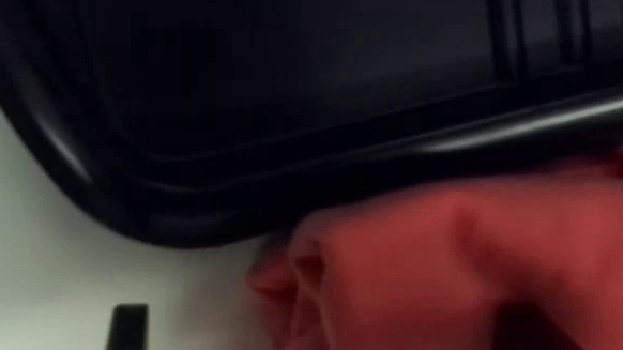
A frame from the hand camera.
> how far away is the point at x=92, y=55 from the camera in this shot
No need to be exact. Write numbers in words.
Nineteen centimetres.
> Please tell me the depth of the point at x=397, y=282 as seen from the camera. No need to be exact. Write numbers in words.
Sixteen centimetres.
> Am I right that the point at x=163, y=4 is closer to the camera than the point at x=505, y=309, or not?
No.
